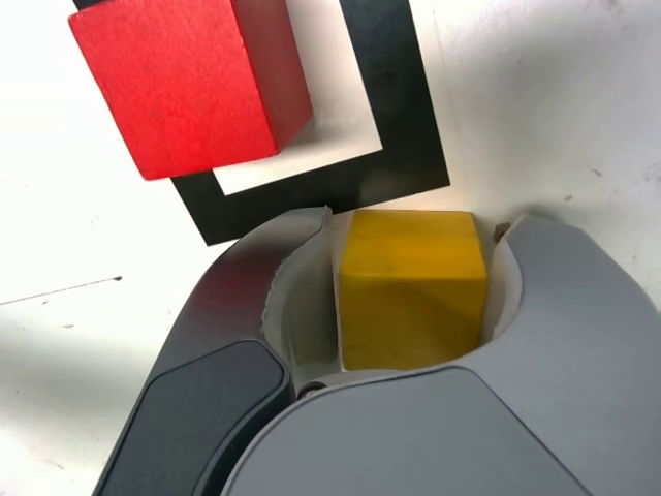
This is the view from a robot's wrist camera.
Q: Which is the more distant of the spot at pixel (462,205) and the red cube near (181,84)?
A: the spot at pixel (462,205)
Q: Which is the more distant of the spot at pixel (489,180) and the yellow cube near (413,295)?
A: the spot at pixel (489,180)
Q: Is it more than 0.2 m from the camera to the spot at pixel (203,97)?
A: no
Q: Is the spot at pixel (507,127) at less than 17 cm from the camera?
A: yes
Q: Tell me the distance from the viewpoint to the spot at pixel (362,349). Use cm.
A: approx. 12.3 cm
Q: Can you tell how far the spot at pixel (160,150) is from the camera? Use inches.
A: approx. 4.0 in
